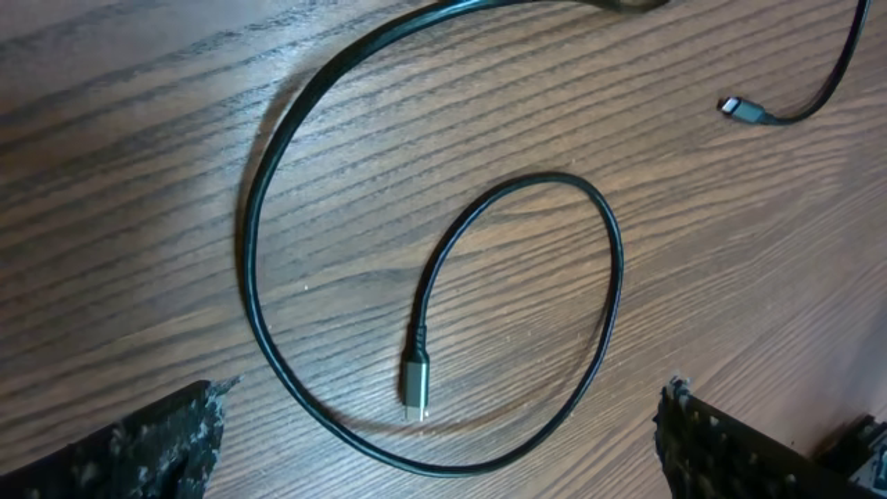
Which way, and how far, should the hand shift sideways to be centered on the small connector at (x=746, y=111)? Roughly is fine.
right: 18 cm
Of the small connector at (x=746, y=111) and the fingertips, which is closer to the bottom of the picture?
the fingertips
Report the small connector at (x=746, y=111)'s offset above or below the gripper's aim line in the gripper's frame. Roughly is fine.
up: 3 cm
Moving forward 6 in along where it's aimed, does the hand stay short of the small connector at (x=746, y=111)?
yep
